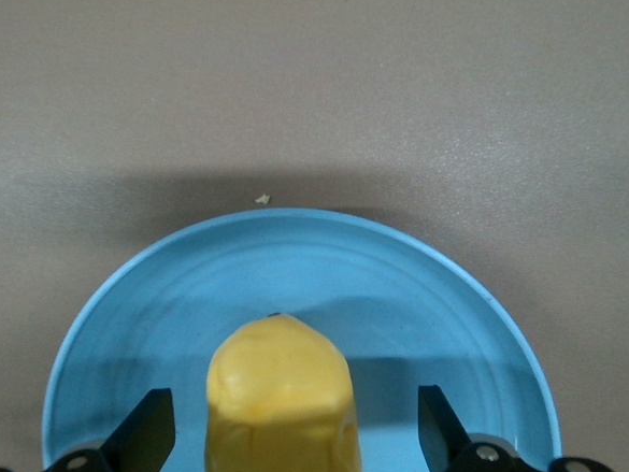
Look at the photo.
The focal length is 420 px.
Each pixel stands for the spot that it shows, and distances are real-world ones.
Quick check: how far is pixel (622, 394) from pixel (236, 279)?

approximately 162 mm

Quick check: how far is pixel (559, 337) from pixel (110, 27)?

approximately 218 mm

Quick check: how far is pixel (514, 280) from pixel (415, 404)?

approximately 65 mm

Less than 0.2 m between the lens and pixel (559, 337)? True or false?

true

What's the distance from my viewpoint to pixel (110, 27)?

approximately 168 mm

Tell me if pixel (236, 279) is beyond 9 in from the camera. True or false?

false

